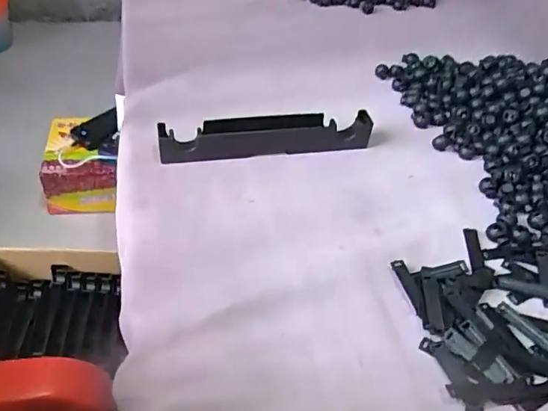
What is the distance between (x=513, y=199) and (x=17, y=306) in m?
0.73

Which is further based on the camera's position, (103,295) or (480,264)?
(103,295)

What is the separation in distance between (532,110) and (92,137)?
931 millimetres

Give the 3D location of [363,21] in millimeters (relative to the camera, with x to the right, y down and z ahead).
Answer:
(126, -260, 738)

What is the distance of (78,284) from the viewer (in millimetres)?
826

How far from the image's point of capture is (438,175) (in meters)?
0.49

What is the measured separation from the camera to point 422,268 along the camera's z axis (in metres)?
0.40

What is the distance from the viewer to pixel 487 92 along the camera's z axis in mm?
546

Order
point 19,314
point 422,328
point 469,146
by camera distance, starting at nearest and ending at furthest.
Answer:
1. point 422,328
2. point 469,146
3. point 19,314

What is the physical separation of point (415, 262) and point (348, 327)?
0.08 m

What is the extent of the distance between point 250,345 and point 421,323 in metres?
0.12

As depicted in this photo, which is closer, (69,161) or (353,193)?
(353,193)

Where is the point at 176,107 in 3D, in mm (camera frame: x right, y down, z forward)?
(-97, -98, 510)

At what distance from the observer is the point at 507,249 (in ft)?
1.37

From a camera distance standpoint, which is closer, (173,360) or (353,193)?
(173,360)

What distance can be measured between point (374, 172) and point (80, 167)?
75.1 centimetres

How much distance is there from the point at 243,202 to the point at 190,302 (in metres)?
0.11

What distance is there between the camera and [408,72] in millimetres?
608

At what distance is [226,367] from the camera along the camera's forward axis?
0.32 meters

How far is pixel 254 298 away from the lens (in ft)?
1.17

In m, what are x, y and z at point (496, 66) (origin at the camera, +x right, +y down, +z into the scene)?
(0.242, -0.152, 0.580)

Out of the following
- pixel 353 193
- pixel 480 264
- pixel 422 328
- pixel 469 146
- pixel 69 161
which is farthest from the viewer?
pixel 69 161

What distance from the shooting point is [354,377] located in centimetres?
33.3
